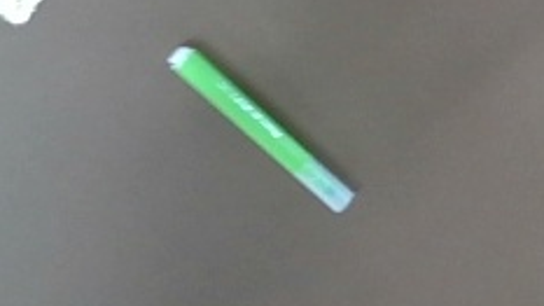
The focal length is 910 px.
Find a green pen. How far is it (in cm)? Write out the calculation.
Location: (260, 127)
Edge pixels: (177, 51), (345, 207)
Span in the image = √((345 − 177)² + (207 − 51)²) = 229 px
Real span ≈ 13.4 cm
Depth = focal length × real span / span in the image = 910 × 13.4 / 229 = 53.2 cm
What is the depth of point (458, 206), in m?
0.532
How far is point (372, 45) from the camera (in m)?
0.497
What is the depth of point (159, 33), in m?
0.504
